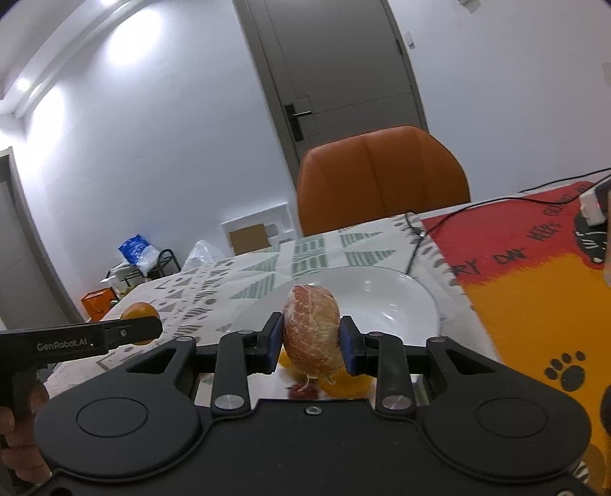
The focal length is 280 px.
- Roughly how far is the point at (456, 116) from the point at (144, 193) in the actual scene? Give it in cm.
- Straight line: 201.6 cm.
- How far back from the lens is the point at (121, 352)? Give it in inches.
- Maybe 13.7 in.
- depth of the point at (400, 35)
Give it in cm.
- About 129.7 cm.
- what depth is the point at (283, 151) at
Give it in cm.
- About 164.7 cm.
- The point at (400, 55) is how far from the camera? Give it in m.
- 1.364 m from the camera.
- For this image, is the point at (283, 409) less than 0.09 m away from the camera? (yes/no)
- Yes.
